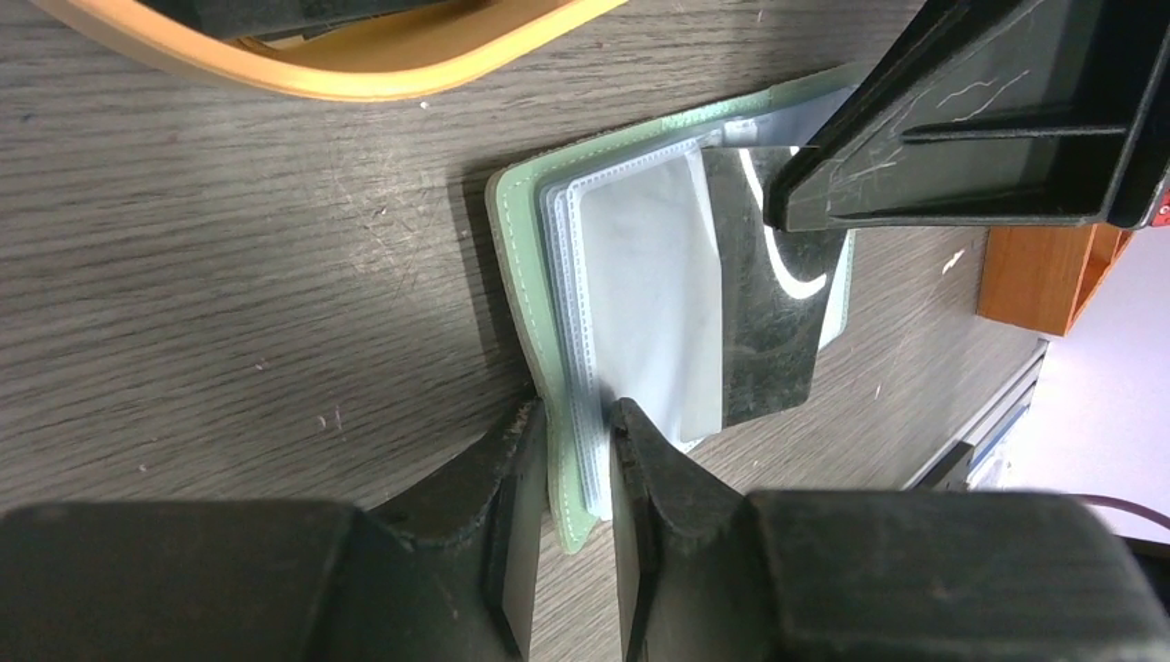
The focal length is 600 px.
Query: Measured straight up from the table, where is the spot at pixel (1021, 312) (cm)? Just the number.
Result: 2.5
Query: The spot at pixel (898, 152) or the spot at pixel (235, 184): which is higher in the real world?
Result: spot at pixel (898, 152)
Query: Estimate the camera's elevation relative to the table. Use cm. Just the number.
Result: 11.0
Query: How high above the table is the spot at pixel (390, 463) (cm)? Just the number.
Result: 0.0
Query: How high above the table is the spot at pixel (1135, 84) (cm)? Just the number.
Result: 8.0
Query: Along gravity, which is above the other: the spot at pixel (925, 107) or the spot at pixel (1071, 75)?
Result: spot at pixel (1071, 75)
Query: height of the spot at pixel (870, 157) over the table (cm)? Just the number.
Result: 3.7
